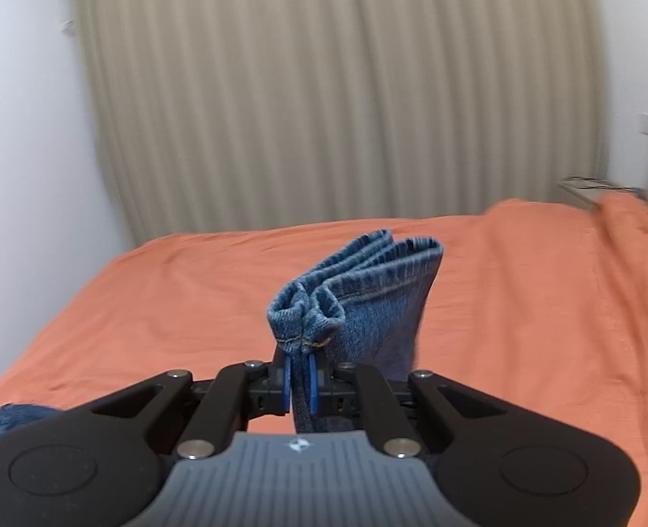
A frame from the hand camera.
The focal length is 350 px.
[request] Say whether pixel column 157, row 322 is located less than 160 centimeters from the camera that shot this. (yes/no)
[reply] yes
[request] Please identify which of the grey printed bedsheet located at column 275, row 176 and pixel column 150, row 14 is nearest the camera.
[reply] not in view
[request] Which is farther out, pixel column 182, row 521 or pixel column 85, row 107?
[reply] pixel column 85, row 107
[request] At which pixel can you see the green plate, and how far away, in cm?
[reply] not found
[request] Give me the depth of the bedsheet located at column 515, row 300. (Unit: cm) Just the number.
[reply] 53.6
